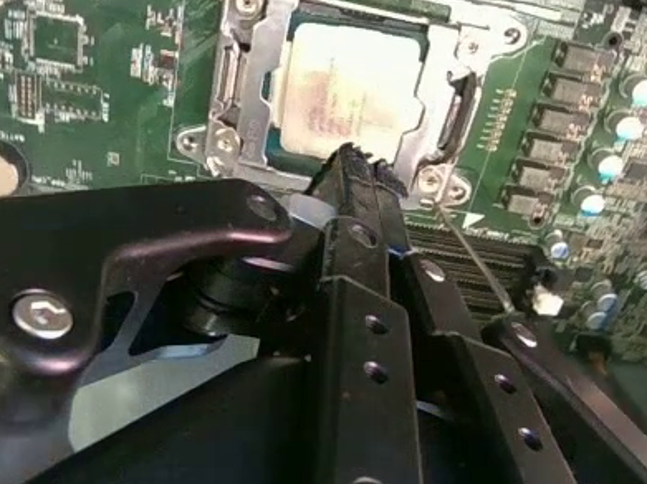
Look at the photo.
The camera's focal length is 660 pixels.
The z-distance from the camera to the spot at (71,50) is 20.4 centimetres.
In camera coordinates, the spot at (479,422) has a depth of 8.6 centimetres.
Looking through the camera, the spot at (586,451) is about 10.1 centimetres away.
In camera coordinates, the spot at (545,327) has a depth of 26.2 centimetres.
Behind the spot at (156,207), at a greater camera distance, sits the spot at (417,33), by 10.1 centimetres.
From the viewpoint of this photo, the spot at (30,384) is 6.5 centimetres away.
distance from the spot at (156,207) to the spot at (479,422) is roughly 5.4 centimetres
